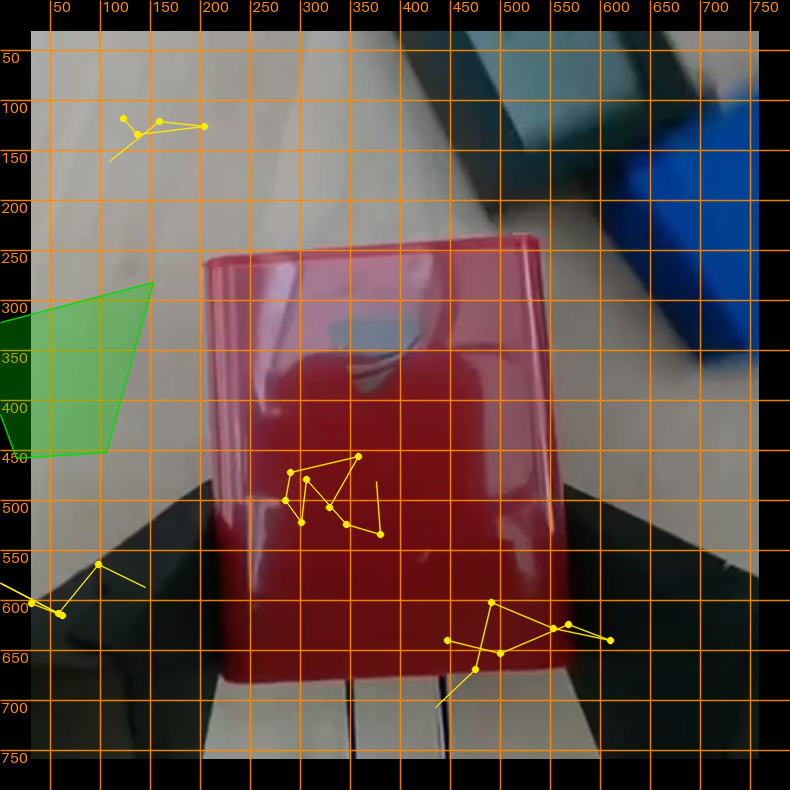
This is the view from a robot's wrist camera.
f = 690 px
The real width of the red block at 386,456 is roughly 2 inches.
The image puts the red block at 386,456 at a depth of 3 inches.
